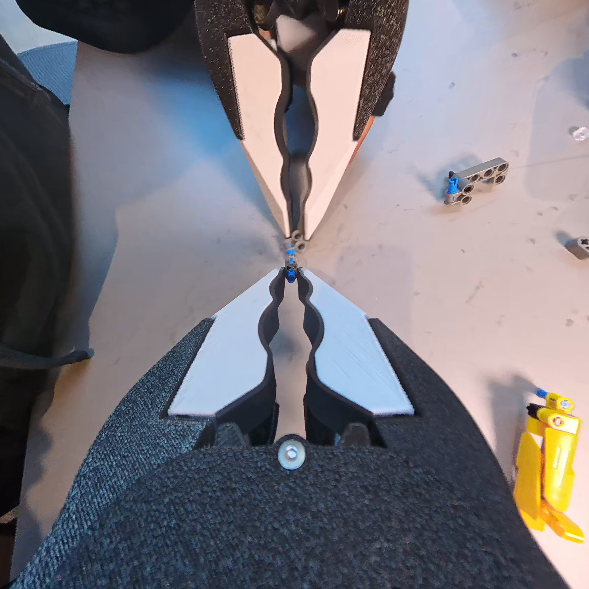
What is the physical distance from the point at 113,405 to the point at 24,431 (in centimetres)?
6.3

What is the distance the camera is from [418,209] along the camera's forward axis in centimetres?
17.2

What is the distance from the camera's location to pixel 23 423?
0.552ft

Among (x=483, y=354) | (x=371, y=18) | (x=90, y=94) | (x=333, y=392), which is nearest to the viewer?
(x=333, y=392)

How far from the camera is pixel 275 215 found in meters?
0.164

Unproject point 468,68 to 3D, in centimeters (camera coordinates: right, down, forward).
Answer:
(13.0, -17.0, 18.5)

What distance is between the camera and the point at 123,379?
0.570ft

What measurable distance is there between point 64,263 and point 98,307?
0.142 ft

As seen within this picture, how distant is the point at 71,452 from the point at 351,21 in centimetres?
29.2

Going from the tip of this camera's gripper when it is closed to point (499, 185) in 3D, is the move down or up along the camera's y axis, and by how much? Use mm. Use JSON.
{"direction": "up", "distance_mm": 60}

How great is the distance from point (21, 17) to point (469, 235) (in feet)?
1.845

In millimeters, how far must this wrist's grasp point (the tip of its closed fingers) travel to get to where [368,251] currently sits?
57

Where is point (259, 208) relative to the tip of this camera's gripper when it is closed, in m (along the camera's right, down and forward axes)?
(-0.026, -0.050, 0.032)

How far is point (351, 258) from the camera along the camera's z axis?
0.171 meters

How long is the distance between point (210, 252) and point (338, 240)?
94 mm

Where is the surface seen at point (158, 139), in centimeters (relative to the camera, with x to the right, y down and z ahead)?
(-11.2, -12.8, 20.4)

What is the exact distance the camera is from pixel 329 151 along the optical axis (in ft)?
0.436

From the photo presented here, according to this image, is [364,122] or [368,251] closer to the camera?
[364,122]

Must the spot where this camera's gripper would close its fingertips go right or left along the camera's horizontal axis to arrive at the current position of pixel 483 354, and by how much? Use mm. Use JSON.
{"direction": "right", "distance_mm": 117}

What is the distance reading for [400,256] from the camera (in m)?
0.168

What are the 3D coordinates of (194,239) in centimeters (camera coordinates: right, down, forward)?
(-7.5, -4.1, 18.6)

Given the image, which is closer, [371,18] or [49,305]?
[371,18]

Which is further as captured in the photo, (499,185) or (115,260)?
(115,260)

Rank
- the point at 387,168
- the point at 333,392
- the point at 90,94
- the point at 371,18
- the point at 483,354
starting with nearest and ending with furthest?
the point at 333,392 → the point at 371,18 → the point at 483,354 → the point at 387,168 → the point at 90,94

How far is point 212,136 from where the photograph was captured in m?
0.199

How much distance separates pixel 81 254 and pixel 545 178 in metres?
0.340

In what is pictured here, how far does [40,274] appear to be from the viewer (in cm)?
16.0
